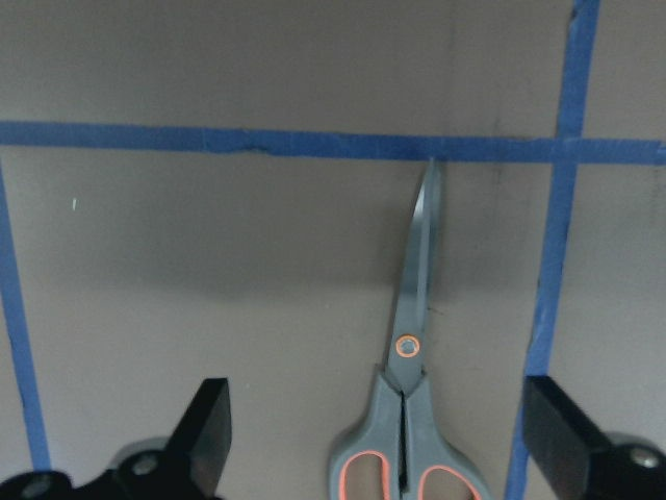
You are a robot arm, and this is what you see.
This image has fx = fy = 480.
Operator: Is the spot at pixel (513, 90) at less than 10 centimetres from the camera? Return JSON.
Robot: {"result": false}
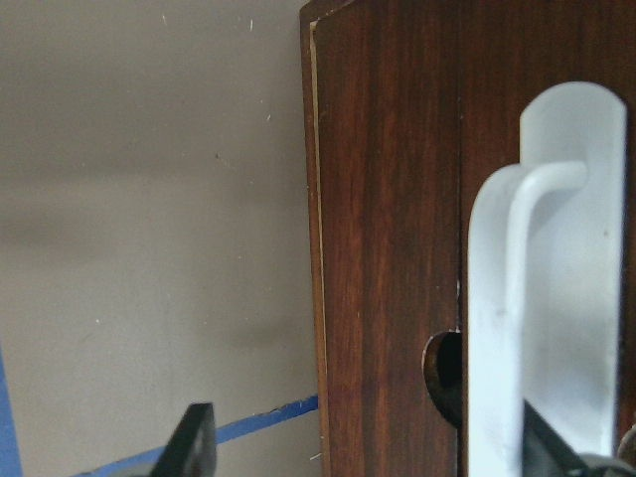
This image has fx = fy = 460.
Operator: Is the spot at pixel (190, 79) at less than 10 centimetres from the camera? Return JSON.
Robot: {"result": false}
